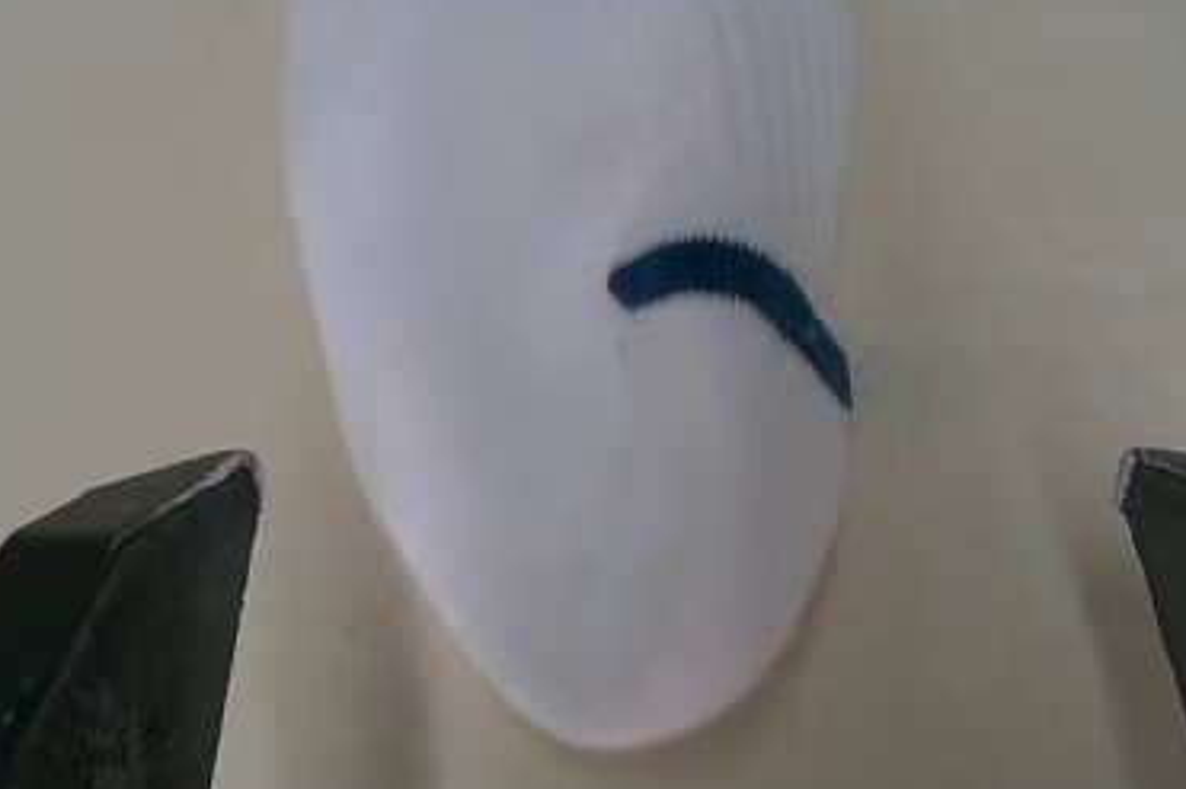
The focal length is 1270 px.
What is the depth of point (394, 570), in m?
0.152
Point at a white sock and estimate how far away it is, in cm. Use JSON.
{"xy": [570, 292], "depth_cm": 13.2}
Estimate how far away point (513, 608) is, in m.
0.136
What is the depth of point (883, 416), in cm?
13.5
